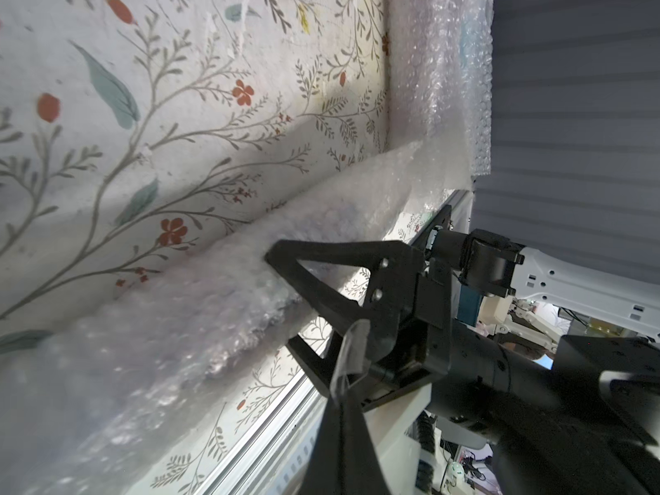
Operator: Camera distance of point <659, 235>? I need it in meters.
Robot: 0.524 meters
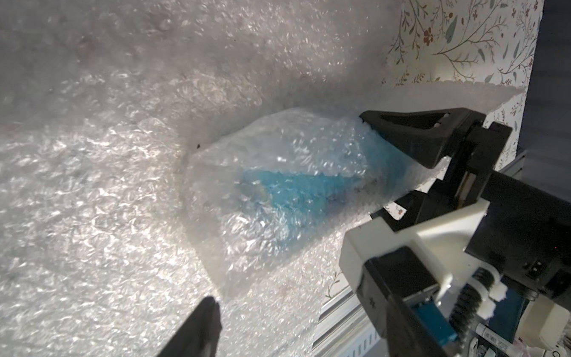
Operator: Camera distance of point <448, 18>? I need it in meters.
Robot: 0.308 meters
